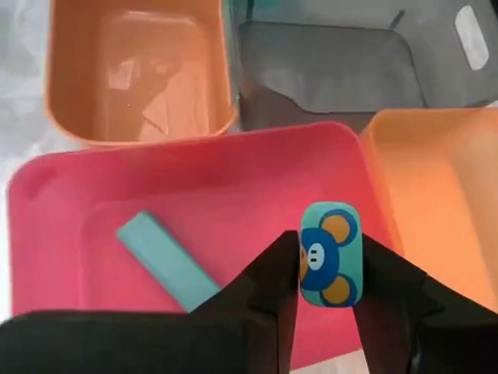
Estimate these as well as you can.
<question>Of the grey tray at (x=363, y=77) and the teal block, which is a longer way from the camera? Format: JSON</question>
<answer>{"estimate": "grey tray"}</answer>
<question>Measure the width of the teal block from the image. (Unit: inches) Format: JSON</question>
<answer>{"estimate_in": 0.6}</answer>
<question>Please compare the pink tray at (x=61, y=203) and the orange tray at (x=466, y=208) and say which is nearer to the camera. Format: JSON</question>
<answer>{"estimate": "pink tray"}</answer>
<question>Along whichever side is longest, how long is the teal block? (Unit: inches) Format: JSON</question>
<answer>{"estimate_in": 1.0}</answer>
